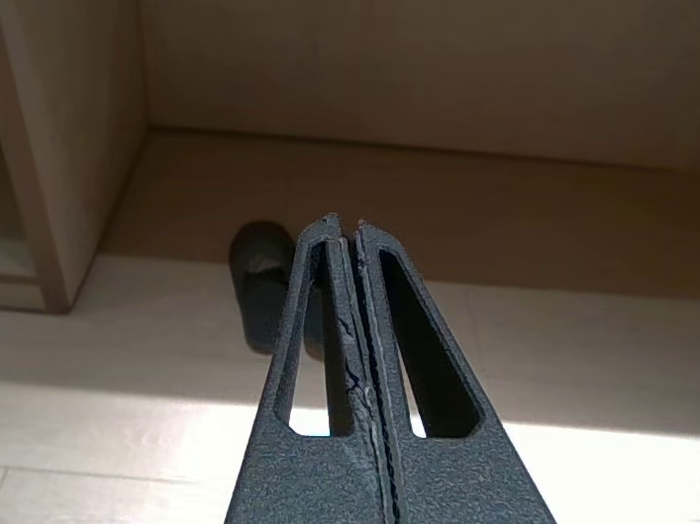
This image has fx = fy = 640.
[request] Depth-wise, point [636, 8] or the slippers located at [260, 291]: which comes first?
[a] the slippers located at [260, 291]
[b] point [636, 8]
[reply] [a] the slippers located at [260, 291]
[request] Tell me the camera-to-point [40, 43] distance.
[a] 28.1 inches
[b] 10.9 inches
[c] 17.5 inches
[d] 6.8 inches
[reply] [a] 28.1 inches
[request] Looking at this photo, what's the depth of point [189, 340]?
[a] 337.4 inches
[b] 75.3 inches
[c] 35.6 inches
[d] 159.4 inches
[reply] [c] 35.6 inches
